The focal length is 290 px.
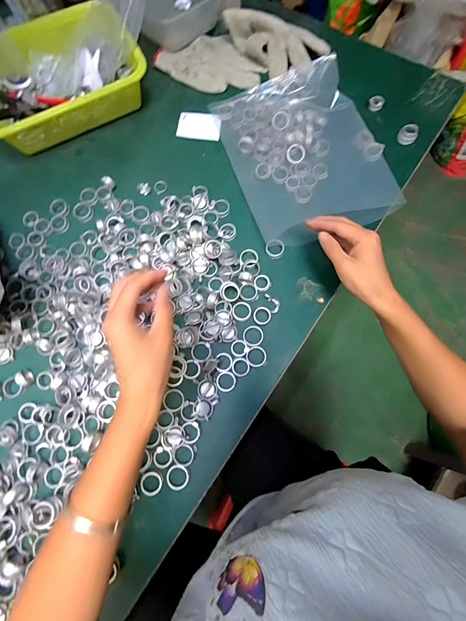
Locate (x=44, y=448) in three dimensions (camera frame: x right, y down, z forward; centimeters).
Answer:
(-24.2, 17.6, 37.7)

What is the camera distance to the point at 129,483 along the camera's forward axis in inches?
10.17

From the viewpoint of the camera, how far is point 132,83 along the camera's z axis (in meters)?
0.473

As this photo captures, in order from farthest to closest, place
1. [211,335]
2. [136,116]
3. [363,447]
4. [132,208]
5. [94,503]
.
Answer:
[363,447]
[136,116]
[132,208]
[211,335]
[94,503]

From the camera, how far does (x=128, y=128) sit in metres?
0.510

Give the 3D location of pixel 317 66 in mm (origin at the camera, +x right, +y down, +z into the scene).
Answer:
(144, -414, 500)

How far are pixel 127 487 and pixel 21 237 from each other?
401mm

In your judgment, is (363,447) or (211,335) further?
(363,447)

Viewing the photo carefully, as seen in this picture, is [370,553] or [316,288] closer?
[370,553]

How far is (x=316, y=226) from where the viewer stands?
36.8 cm

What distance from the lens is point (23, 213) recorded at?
1.513 feet

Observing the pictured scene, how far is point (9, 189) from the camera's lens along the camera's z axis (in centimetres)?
47.5

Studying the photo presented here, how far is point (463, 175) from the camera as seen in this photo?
4.554ft

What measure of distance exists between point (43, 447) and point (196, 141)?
1.683 ft

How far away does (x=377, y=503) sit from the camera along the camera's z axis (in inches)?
8.55

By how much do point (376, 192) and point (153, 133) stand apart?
0.379 m

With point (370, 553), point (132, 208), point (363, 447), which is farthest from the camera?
point (363, 447)

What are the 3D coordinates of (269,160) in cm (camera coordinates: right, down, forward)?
(5.8, -24.0, 46.9)

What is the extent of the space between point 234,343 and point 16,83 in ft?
1.885

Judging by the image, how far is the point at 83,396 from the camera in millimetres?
383

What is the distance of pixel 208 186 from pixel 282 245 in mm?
160

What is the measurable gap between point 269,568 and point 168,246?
0.378 m

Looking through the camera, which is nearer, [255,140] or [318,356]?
[255,140]
